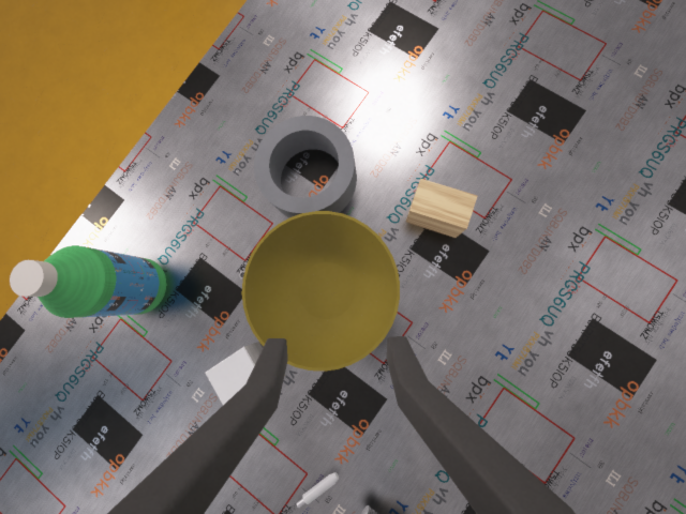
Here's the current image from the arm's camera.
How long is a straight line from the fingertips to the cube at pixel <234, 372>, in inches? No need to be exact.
10 inches.
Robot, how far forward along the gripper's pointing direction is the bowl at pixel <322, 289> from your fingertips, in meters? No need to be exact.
About 0.26 meters along the axis.
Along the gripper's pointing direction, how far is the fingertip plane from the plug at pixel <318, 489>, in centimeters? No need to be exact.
About 16 centimeters.
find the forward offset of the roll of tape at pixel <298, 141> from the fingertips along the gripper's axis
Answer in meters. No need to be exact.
Close to 0.31 meters.
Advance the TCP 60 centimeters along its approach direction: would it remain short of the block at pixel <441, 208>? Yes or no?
no
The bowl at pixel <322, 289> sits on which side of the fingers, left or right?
Easy: left.
